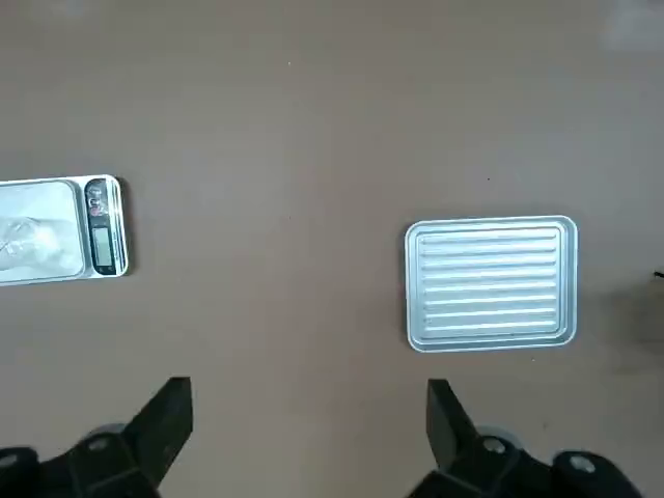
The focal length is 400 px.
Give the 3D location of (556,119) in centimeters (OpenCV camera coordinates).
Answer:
(32.7, -19.8, 58.7)

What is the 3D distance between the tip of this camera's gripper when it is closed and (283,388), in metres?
0.495

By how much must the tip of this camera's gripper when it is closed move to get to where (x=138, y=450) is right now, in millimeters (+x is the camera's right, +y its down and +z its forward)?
(-43, 1, -51)

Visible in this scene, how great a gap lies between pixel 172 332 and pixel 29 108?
38.5 cm

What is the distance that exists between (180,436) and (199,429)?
0.564m

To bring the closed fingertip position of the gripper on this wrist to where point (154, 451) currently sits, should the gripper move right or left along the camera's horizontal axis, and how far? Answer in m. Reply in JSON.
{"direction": "left", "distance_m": 0.042}

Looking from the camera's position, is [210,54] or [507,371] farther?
[507,371]

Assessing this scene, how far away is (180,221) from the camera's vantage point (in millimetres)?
595

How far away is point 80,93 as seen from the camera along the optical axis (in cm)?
57.6

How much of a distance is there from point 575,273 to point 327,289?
0.371 m

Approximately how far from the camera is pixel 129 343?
0.611 meters

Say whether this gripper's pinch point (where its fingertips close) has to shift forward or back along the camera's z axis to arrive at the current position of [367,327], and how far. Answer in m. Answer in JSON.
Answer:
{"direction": "forward", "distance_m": 0.457}

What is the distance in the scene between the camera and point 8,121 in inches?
22.75

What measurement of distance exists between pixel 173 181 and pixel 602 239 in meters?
0.647

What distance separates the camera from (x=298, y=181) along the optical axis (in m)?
0.591

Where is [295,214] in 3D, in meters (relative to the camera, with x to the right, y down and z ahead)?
(-0.057, -0.060, 0.596)

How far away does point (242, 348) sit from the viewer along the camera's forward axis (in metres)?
0.613

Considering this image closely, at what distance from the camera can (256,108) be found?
0.580 metres

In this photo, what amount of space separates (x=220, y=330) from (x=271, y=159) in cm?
26.8

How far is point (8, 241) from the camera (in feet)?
1.852

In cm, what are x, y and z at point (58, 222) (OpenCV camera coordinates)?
(-39.2, -4.6, 56.8)

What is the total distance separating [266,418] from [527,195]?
1.718 feet

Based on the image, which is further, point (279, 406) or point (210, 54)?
point (279, 406)

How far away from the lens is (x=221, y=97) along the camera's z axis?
57.8 cm
